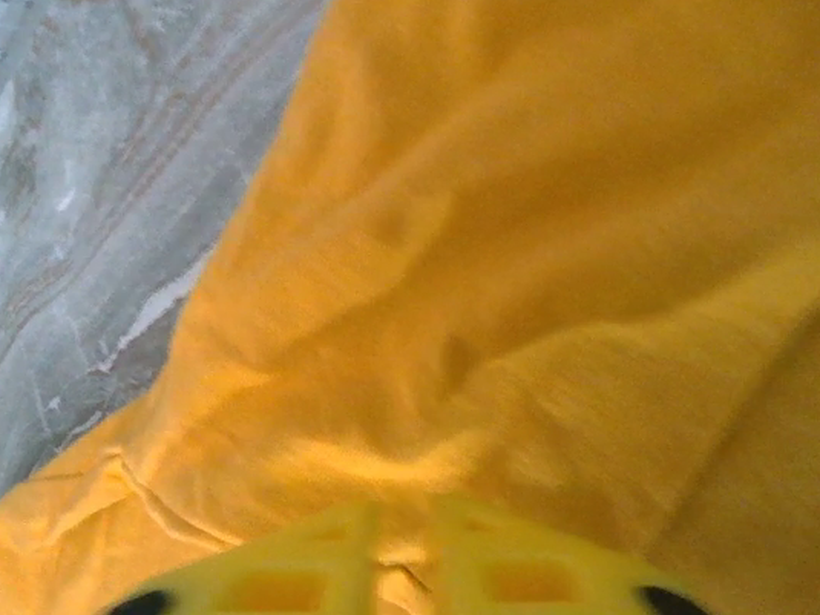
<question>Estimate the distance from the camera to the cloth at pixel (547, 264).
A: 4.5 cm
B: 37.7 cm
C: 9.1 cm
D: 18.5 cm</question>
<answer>C</answer>
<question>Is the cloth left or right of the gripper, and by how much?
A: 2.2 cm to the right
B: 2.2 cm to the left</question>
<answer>A</answer>
